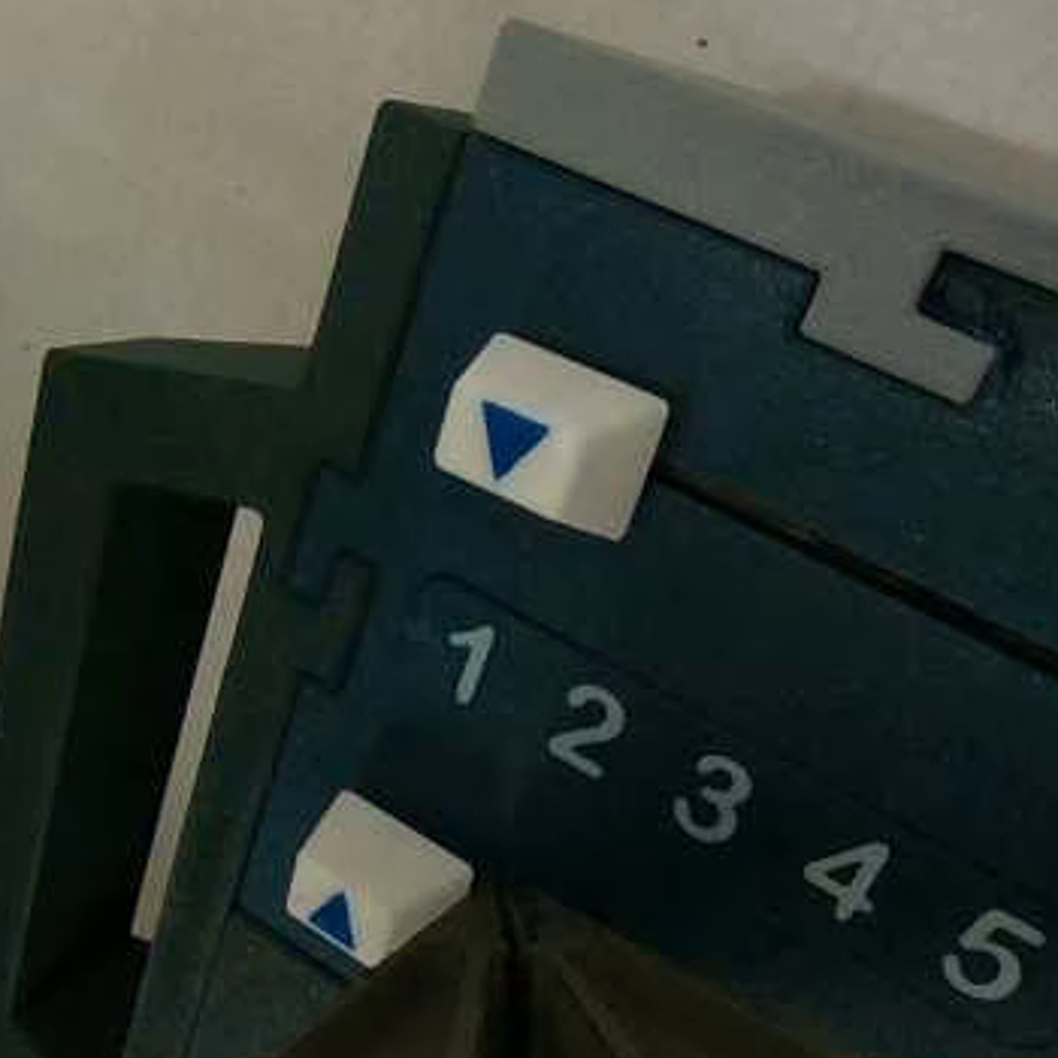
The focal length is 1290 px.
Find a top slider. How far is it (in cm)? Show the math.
Location: (554, 439)
Edges: (453, 396), (646, 475)
Size in pixels = sqrt((646 - 453)^2 + (475 - 396)^2) = 209 px
Actual size: about 1.9 cm
Distance = focal length * actual size / size in pixels = 1290 * 1.9 / 209 = 11.7 cm
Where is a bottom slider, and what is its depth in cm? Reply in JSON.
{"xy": [379, 878], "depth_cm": 14.1}
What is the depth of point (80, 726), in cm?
17.7
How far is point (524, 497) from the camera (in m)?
0.114
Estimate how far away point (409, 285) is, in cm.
12.8
